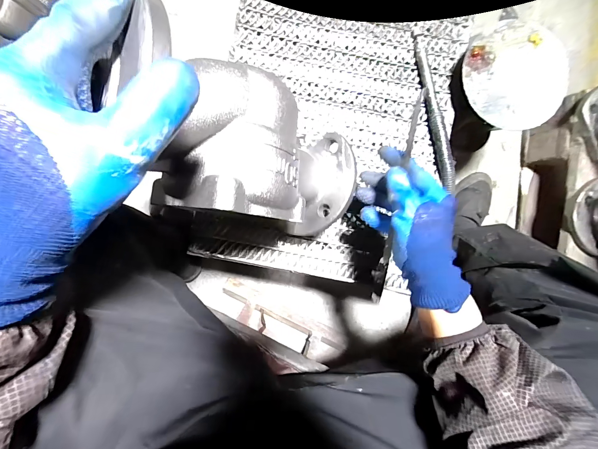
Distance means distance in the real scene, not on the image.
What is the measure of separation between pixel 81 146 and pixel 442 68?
1.750 ft

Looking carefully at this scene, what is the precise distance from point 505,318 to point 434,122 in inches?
12.03

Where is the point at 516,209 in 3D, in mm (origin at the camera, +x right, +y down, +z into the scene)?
(533, -36, 681)

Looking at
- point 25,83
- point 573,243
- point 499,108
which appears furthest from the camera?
point 573,243

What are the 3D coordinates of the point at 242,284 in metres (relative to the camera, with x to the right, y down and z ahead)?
(-0.133, 0.142, 0.659)

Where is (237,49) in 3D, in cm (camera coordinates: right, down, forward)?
(-10.0, -28.5, 45.2)

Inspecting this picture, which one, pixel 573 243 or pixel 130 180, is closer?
pixel 130 180

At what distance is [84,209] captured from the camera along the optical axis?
0.424 feet

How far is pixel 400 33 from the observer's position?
18.28 inches

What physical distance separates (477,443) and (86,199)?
12.77 inches

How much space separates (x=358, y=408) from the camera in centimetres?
33.4

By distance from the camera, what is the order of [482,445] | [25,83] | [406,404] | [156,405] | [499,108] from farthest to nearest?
[499,108] → [406,404] → [156,405] → [482,445] → [25,83]

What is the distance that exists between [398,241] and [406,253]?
15 mm

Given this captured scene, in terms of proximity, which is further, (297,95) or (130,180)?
(297,95)

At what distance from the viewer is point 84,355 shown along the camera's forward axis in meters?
0.226

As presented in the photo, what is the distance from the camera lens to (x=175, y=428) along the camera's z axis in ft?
0.862

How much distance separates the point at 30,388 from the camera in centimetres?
16.8

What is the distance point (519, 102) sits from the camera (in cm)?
42.4

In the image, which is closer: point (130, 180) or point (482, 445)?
point (130, 180)

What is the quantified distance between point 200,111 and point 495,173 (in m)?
0.732

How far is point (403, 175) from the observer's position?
31.5cm

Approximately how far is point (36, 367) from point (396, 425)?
33.3cm

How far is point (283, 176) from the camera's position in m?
0.261
